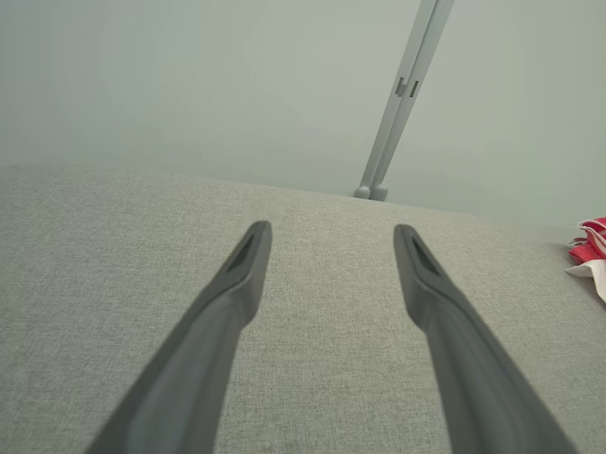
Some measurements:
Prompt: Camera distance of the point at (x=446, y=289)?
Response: I'd estimate 75 millimetres.

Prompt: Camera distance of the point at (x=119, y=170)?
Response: I'd estimate 366 millimetres.

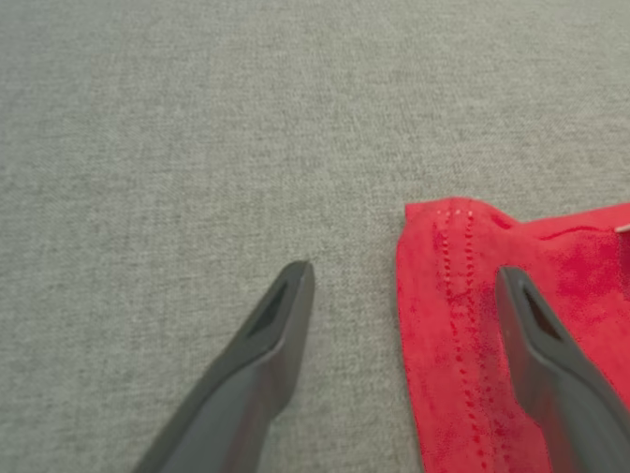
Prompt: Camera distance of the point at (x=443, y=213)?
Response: I'd estimate 116 millimetres.

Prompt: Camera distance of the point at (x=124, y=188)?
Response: I'd estimate 134 millimetres.

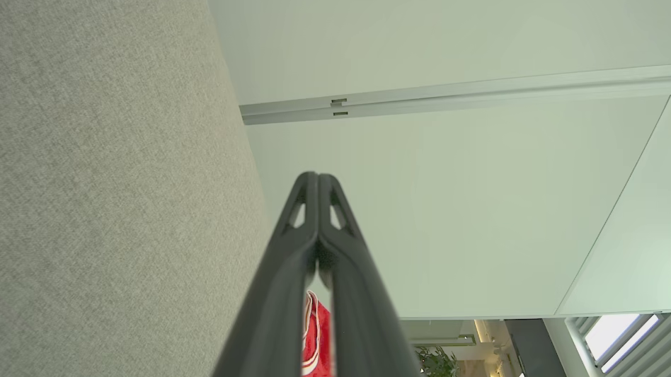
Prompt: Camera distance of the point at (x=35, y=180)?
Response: I'd estimate 146 millimetres.

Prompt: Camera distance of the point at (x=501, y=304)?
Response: I'd estimate 1334 millimetres.

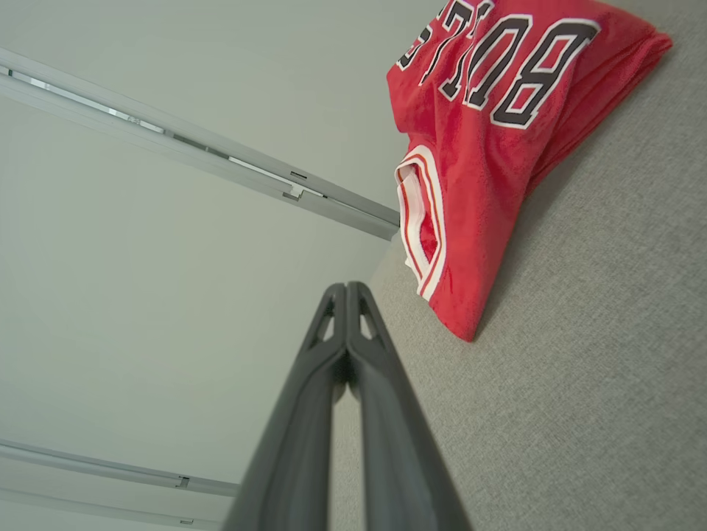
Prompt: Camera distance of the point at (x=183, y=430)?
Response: I'd estimate 940 millimetres.

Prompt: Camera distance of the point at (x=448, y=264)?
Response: I'd estimate 256 millimetres.

